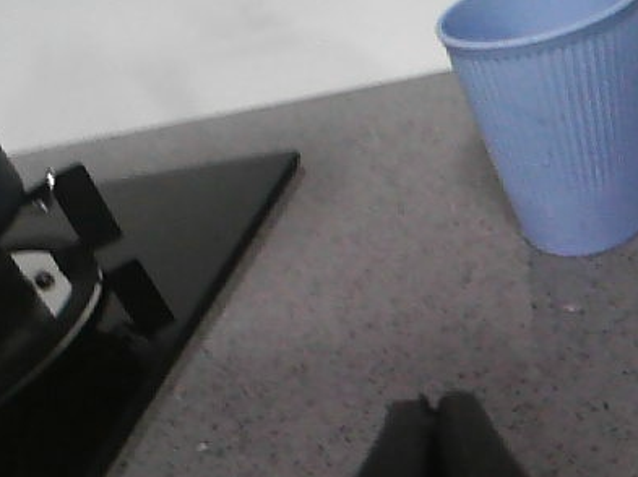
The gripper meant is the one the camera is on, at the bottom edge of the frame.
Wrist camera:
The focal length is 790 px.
Distance from the fingertips to the light blue ribbed cup located at (547, 46): 18.6 centimetres.
